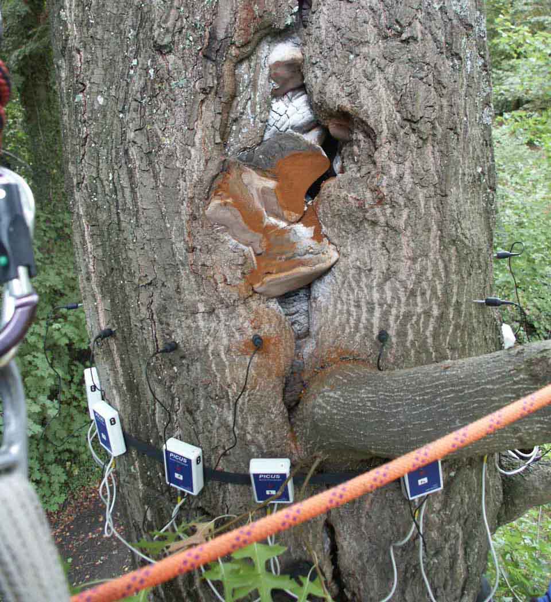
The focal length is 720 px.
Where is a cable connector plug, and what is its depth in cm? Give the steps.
Location: (494, 301)
Edge pixels: (472, 300), (517, 304)
Size in pixels = √((517 - 472)² + (304 - 300)²) = 45 px
Physical size ≈ 7.9 cm
Depth = focal length × physical size / size in pixels = 720 × 7.9 / 45 = 126.4 cm
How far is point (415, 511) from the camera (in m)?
1.290
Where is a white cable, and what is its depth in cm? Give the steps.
Location: (111, 506)
Edge pixels: (111, 456), (143, 559)
Size in pixels = √((143 - 111)² + (559 - 456)²) = 108 px
Physical size ≈ 22.1 cm
Depth = focal length × physical size / size in pixels = 720 × 22.1 / 108 = 147.3 cm
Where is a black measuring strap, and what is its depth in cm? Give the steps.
Location: (240, 476)
Edge pixels: (127, 445), (356, 476)
Size in pixels = √((356 - 127)² + (476 - 445)²) = 231 px
Physical size ≈ 41.0 cm
Depth = focal length × physical size / size in pixels = 720 × 41.0 / 231 = 127.8 cm
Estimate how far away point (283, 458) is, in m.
1.252
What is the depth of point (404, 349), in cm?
126.6
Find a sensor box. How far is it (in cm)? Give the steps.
Location: (183, 466)
Edge pixels: (171, 437), (194, 495)
Size in pixels = √((194 - 171)² + (495 - 437)²) = 62 px
Physical size ≈ 10.9 cm
Depth = focal length × physical size / size in pixels = 720 × 10.9 / 62 = 126.6 cm
